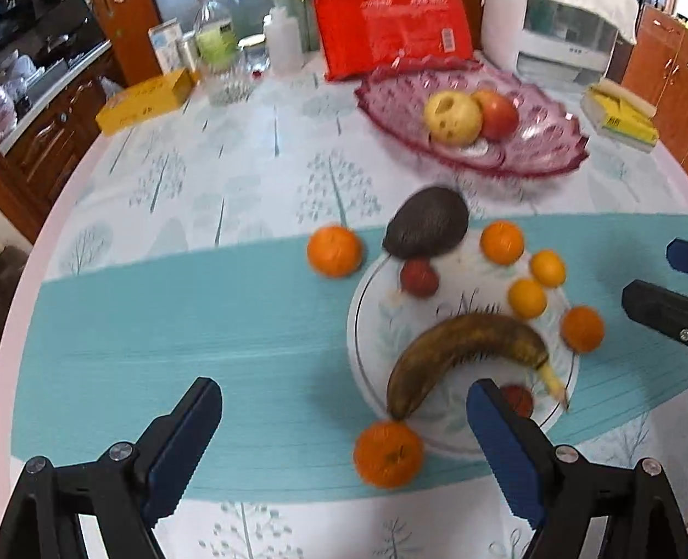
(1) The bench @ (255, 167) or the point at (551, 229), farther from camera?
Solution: The bench @ (255, 167).
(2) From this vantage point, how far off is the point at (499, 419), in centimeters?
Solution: 8 cm.
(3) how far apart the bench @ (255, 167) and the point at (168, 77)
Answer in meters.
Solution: 0.36 m.
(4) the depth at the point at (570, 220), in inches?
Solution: 12 in.
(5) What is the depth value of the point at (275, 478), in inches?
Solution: 8 in.
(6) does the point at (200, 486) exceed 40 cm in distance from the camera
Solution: No.
